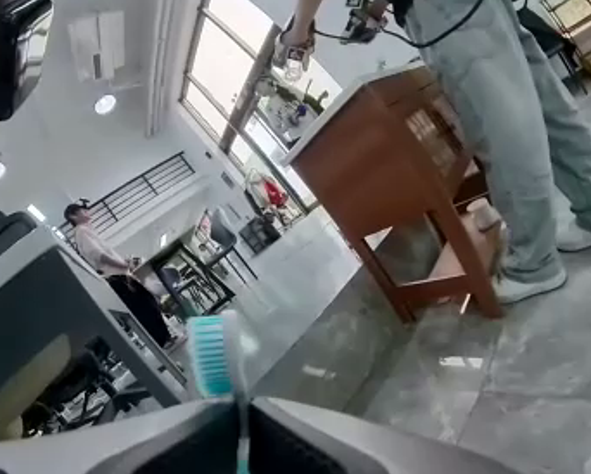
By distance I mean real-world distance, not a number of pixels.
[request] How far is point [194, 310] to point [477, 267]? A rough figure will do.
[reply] Around 87 inches
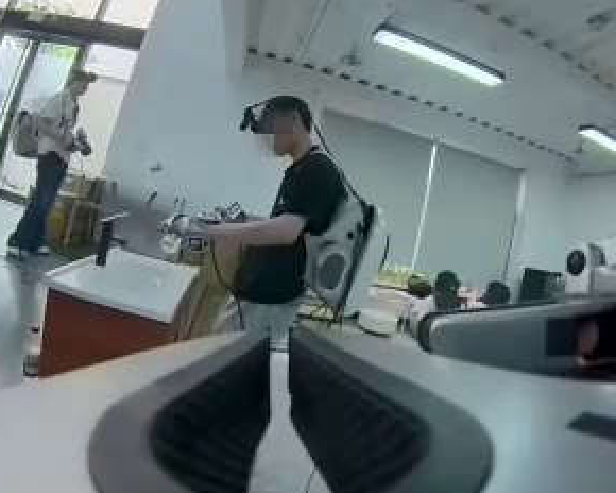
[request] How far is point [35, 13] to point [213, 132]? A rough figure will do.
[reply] Around 137 inches
